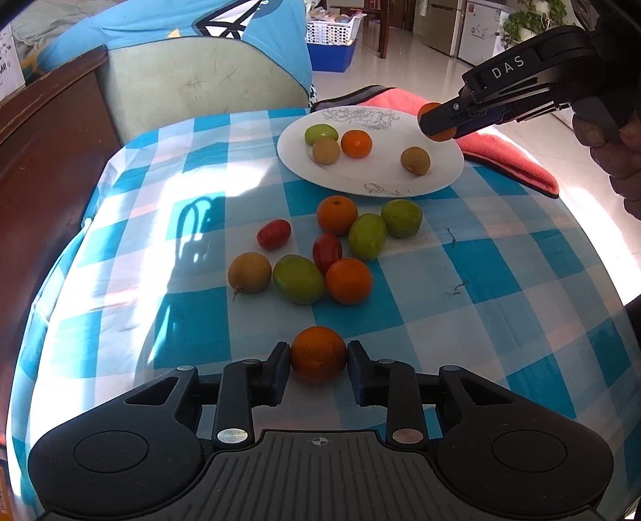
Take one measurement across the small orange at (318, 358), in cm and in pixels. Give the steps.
Physical size ≈ 2.8 cm
Edges: (318, 326), (318, 382)
Size in the image = 382 − 326 = 56 px
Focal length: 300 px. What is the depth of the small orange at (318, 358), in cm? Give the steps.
Depth = focal length × physical size / size in the image = 300 × 2.8 / 56 = 15.0 cm
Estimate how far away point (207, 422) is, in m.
0.14
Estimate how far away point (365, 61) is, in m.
1.71
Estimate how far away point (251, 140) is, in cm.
34.4
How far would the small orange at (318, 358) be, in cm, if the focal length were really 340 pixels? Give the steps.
Depth = focal length × physical size / size in the image = 340 × 2.8 / 56 = 17.0 cm
